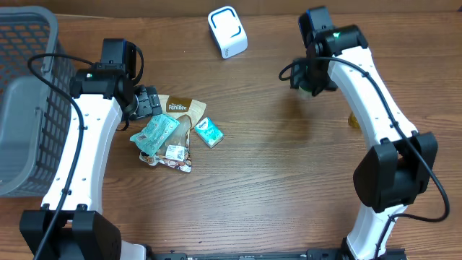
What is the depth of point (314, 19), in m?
0.627
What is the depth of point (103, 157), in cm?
47.6
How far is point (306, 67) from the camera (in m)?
0.700
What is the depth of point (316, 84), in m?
0.738
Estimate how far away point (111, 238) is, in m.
0.454
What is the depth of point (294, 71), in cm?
74.5
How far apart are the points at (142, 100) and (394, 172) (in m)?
0.494
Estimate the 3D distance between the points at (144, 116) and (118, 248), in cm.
29.9
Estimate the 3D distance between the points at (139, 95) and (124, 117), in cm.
5.9
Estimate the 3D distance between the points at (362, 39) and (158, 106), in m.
0.427
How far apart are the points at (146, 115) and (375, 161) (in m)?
0.454
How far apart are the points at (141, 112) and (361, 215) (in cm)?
47.8
